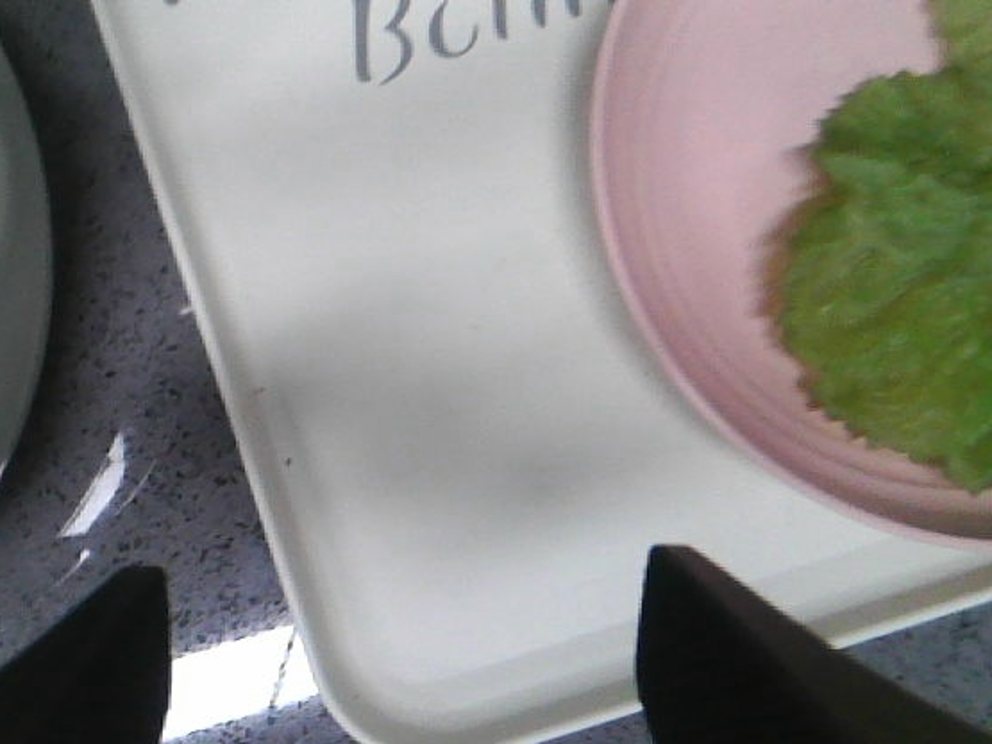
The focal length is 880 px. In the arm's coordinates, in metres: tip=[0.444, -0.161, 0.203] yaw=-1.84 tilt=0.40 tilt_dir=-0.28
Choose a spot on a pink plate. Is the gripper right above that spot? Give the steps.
Pink plate: at (715, 90)
Where the gripper would land: (388, 509)
Gap right in the image ≈ 0.092 m
Gap up in the image ≈ 0.119 m
Image right, in the arm's axes = (cos(yaw), sin(yaw)) = (cos(-1.84), sin(-1.84)) = (-0.266, -0.964)
Image up, in the arm's axes = (-sin(yaw), cos(yaw)) = (0.964, -0.266)
Move = gap right × image right + gap up × image up = 0.092 × (-0.266, -0.964) + 0.119 × (0.964, -0.266) = (0.090, -0.120) m
New position = tip + move = (0.444, -0.161) + (0.090, -0.120) = (0.534, -0.281) m
Distance to move = √(0.090² + (-0.120)²) = 0.150 m
Lined up (within 0.02 m)? 0.150 ≥ 0.02, so no
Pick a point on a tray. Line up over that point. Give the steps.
Tray: at (474, 451)
Where the gripper would land: (388, 509)
Gap right in the image ≈ 0.023 m
Gap up in the image ≈ 0.017 m
Image right, in the arm's axes = (cos(yaw), sin(yaw)) = (cos(-1.84), sin(-1.84)) = (-0.266, -0.964)
Image up, in the arm's axes = (-sin(yaw), cos(yaw)) = (0.964, -0.266)
Move = gap right × image right + gap up × image up = 0.023 × (-0.266, -0.964) + 0.017 × (0.964, -0.266) = (0.010, -0.027) m
New position = tip + move = (0.444, -0.161) + (0.010, -0.027) = (0.454, -0.188) m
Distance to move = √(0.010² + (-0.027)²) = 0.029 m
Lined up already (within 0.02 m)? 0.029 ≥ 0.02, so no
